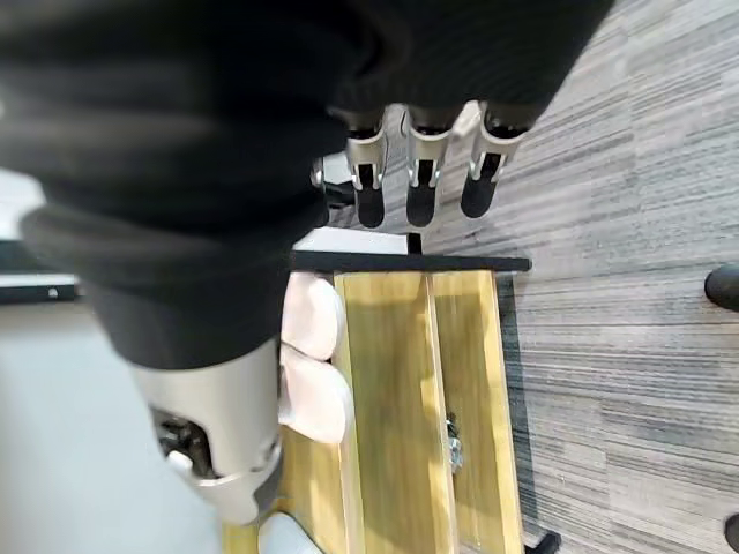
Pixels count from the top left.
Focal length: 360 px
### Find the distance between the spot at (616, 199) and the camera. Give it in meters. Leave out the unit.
0.579

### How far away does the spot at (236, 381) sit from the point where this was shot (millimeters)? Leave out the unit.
64

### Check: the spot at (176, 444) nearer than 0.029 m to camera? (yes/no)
No.

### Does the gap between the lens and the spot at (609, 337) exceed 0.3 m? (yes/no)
Yes.

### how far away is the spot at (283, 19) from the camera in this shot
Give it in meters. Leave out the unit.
0.042

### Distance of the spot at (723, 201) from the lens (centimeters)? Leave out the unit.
48.4

